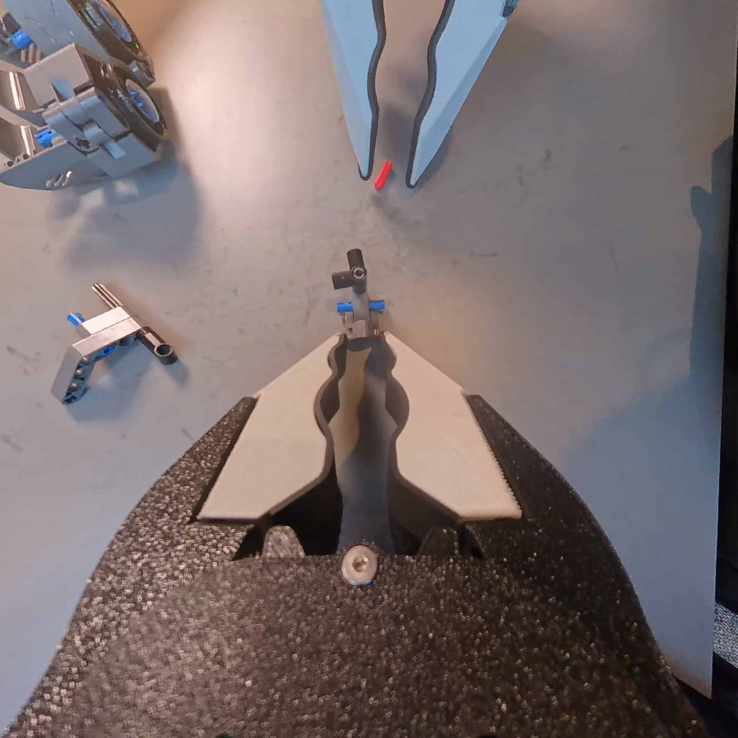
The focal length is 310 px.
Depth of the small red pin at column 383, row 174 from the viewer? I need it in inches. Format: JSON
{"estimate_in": 6.5}

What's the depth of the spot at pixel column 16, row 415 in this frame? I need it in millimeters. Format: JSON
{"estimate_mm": 145}

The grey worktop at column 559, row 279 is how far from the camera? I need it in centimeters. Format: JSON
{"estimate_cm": 16.5}

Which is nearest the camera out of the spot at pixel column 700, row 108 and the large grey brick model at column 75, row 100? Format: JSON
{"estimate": "large grey brick model at column 75, row 100"}

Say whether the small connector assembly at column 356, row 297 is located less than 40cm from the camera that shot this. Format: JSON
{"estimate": true}

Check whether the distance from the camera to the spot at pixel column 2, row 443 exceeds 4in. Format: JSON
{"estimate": true}

